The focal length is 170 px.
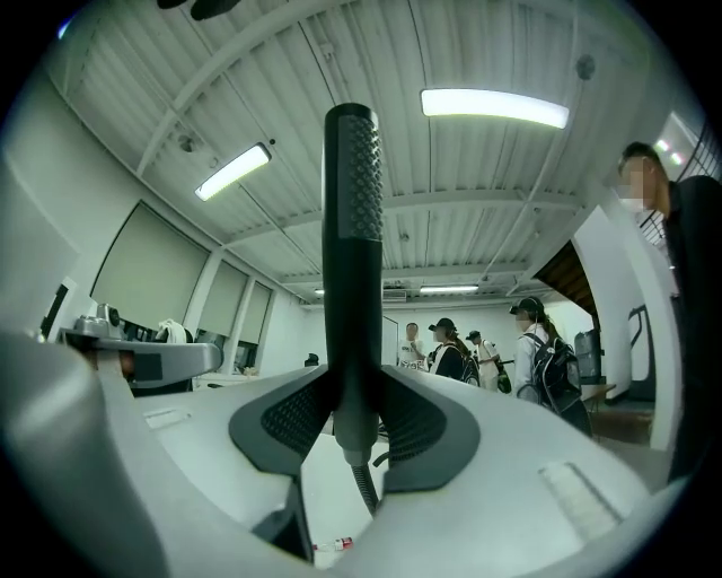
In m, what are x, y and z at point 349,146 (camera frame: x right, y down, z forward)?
(-0.004, -0.062, 0.064)

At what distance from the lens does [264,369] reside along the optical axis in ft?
11.246

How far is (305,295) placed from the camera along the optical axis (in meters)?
4.590

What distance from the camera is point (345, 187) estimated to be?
0.220ft

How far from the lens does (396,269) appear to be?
3.235m

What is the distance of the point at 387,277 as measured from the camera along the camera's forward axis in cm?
323.8

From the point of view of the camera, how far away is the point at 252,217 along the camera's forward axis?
7.145 feet

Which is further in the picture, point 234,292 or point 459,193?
point 234,292

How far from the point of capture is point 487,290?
347.8cm

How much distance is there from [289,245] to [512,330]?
5167 millimetres

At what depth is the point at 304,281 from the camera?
12.366 ft

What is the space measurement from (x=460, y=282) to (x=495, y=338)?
5.294 feet

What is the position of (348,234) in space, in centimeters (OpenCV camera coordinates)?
(-0.5, -2.1, 7.0)

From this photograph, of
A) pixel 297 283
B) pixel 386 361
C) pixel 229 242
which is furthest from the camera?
pixel 297 283

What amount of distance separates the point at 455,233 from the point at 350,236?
8.595 ft

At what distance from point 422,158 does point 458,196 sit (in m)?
0.547

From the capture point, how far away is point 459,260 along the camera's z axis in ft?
9.064

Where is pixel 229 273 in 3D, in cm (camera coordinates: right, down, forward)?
(-259.8, -21.9, 294.5)

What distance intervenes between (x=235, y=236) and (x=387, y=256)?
269.2cm

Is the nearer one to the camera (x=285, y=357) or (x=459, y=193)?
(x=459, y=193)

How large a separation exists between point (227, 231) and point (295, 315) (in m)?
2.795

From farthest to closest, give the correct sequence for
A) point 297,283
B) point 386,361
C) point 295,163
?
point 297,283 → point 386,361 → point 295,163

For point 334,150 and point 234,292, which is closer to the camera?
point 334,150
